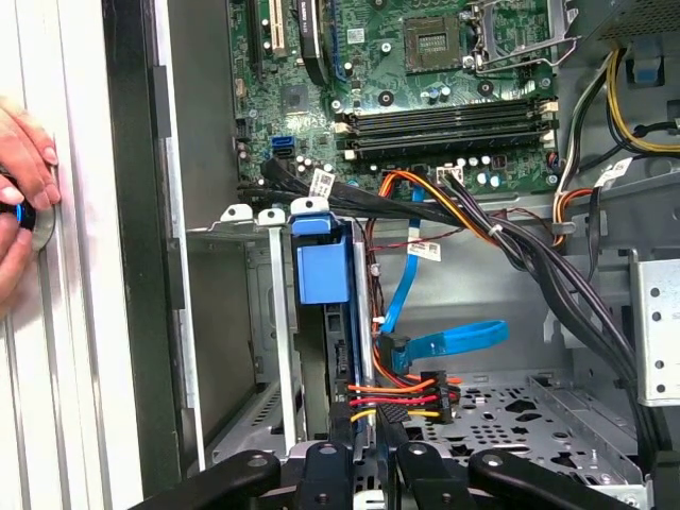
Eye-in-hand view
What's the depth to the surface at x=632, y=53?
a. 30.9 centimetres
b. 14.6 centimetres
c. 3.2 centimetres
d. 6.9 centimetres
a
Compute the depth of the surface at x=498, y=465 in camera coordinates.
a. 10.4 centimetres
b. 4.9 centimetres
a
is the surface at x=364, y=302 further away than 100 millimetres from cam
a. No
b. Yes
b
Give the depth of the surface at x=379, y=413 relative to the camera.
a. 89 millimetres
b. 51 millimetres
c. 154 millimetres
c
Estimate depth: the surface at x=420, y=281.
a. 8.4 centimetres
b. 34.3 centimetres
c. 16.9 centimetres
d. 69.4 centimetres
b
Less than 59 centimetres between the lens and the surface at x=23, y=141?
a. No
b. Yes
b
